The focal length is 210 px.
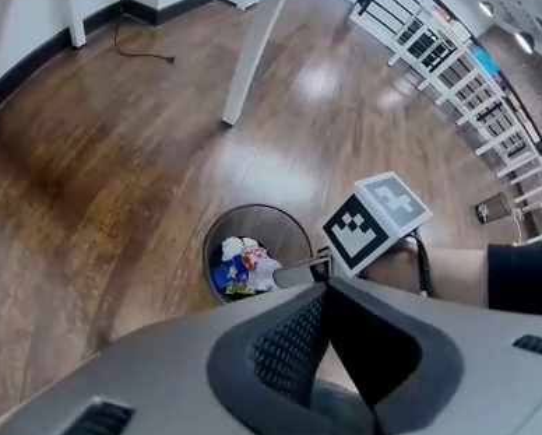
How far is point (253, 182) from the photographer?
31.05 inches

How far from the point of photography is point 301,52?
1.174 metres

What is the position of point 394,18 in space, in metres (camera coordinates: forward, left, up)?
(1.695, -1.506, 2.604)

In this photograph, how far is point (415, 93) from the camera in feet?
5.570

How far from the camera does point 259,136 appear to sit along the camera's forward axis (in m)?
0.855

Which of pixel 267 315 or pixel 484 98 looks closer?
pixel 267 315

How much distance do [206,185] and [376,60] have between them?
7.073 feet

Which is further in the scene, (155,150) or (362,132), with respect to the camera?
(362,132)

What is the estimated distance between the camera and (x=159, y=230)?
25.41 inches

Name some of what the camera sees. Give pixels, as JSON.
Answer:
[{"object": "bin", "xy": [281, 230]}]

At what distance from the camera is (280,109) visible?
3.085ft

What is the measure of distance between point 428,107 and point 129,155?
2611 mm

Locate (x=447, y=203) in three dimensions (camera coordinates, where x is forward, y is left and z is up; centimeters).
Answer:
(120.1, -126.9, 5.4)

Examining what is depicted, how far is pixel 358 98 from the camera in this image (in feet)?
3.990

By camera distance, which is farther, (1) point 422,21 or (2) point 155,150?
(1) point 422,21

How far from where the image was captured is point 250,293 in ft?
2.105

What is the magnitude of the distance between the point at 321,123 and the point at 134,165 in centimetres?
85.9

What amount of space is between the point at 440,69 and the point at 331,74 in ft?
5.548
